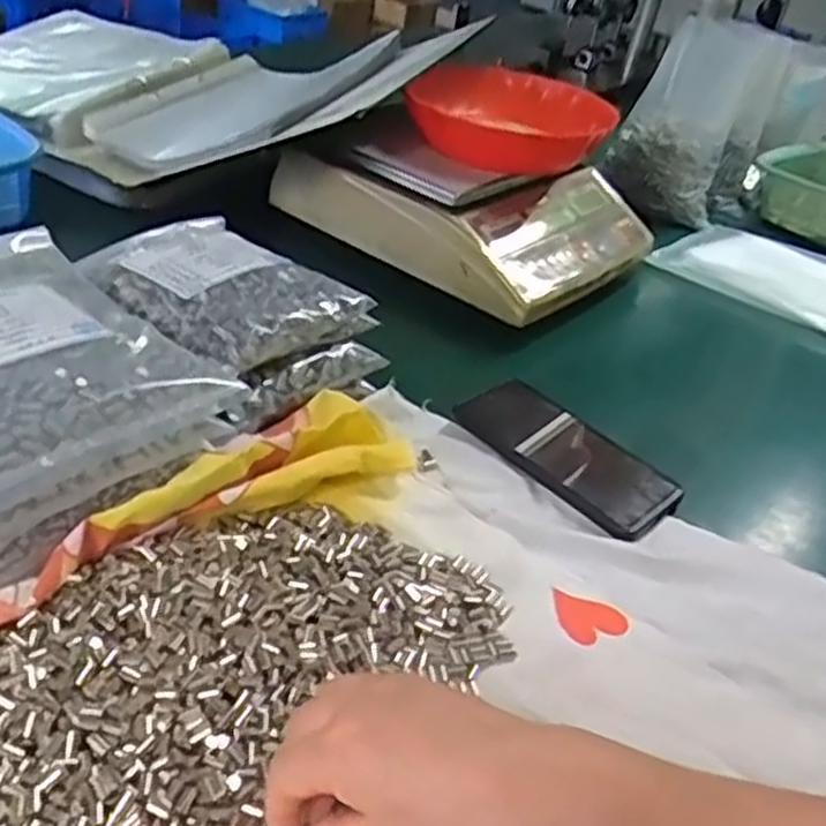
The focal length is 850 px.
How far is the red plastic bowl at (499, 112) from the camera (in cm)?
86.2
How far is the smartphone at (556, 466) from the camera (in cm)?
60.3
